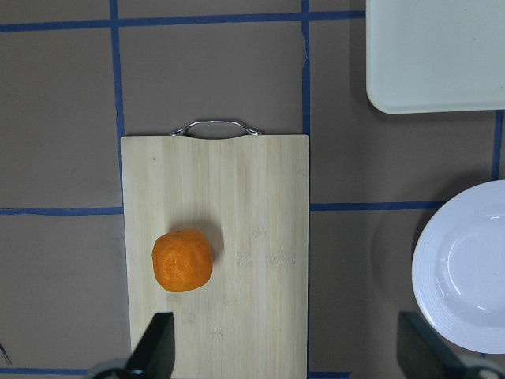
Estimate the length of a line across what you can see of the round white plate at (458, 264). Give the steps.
Real span ≈ 19.0 cm
Edges: (458, 195), (458, 344)
Span in pixels = 344 - 195 = 149 px
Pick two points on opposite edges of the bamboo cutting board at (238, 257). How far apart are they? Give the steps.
Real span ≈ 24.0 cm
Edges: (127, 257), (307, 257)
Span in pixels = 307 - 127 = 180 px
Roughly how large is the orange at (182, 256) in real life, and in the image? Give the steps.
Real span ≈ 7.2 cm
Edges: (182, 229), (182, 290)
Span in pixels = 290 - 229 = 61 px
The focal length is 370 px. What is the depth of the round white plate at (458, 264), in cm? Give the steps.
Depth = focal length * real span / span in pixels = 370 * 19.0 / 149 = 47.2 cm
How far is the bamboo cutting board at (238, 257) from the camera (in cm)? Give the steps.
Depth = focal length * real span / span in pixels = 370 * 24.0 / 180 = 49.3 cm
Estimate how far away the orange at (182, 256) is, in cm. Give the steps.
Depth = focal length * real span / span in pixels = 370 * 7.2 / 61 = 43.7 cm
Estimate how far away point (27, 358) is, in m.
0.53
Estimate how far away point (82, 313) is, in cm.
52.0
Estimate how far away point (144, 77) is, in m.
0.47
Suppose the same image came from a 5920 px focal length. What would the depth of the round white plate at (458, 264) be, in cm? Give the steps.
Depth = focal length * real span / span in pixels = 5920 * 19.0 / 149 = 754.9 cm
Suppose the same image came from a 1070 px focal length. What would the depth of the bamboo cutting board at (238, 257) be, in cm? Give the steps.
Depth = focal length * real span / span in pixels = 1070 * 24.0 / 180 = 142.7 cm
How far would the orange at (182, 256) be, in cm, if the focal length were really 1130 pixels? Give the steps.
Depth = focal length * real span / span in pixels = 1130 * 7.2 / 61 = 133.4 cm
